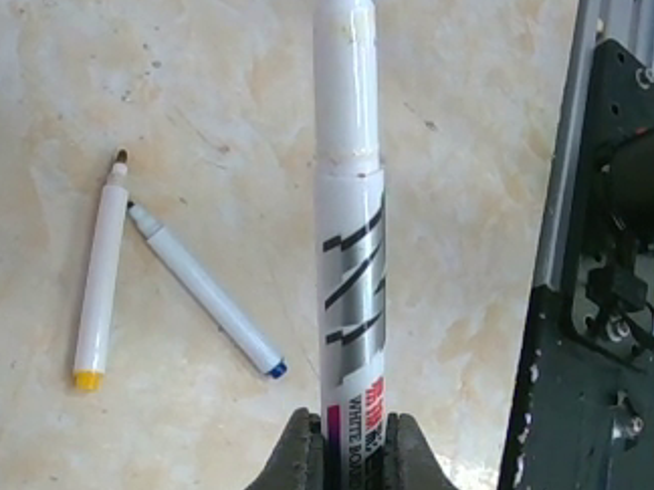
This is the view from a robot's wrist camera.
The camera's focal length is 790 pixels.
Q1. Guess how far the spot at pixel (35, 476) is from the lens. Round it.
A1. 25 centimetres

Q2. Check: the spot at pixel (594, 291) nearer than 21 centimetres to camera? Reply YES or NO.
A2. NO

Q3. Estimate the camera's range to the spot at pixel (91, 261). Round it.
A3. 27 centimetres

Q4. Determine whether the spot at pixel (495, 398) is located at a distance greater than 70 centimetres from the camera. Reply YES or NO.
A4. NO

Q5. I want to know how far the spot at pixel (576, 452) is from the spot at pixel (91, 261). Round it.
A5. 26 centimetres

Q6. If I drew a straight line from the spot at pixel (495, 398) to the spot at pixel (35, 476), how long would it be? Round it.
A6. 21 centimetres

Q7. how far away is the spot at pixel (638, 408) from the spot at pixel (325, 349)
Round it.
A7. 36 centimetres

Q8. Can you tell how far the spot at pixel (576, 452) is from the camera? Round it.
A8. 39 centimetres

